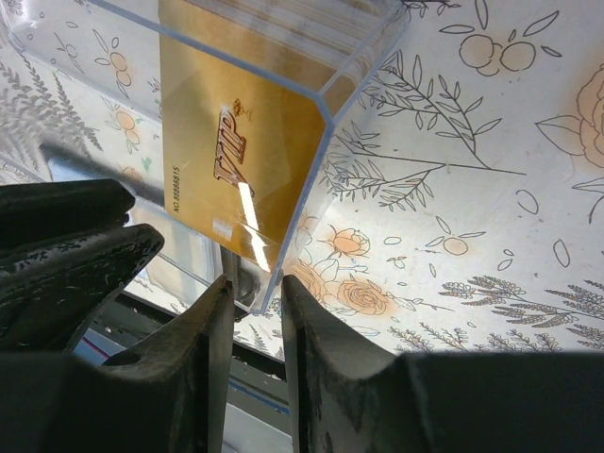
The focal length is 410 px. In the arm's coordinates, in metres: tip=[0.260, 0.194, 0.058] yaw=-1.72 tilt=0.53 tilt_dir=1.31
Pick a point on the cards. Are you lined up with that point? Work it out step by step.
Cards: at (233, 160)
Where the gripper would land: (266, 268)
Error right in the picture ≈ -0.012 m
Error up in the picture ≈ 0.046 m
Picture right, in the arm's axes = (cos(yaw), sin(yaw)) = (cos(-1.72), sin(-1.72)) = (-0.149, -0.989)
Picture up, in the arm's axes = (-sin(yaw), cos(yaw)) = (0.989, -0.149)
Move = error right × picture right + error up × picture up = -0.012 × (-0.149, -0.989) + 0.046 × (0.989, -0.149) = (0.047, 0.005) m
Goal = tip + move = (0.260, 0.194) + (0.047, 0.005) = (0.307, 0.199) m
Distance to move = √(0.047² + 0.005²) = 0.047 m
Lined up (within 0.02 m)? 0.047 ≥ 0.02, so no
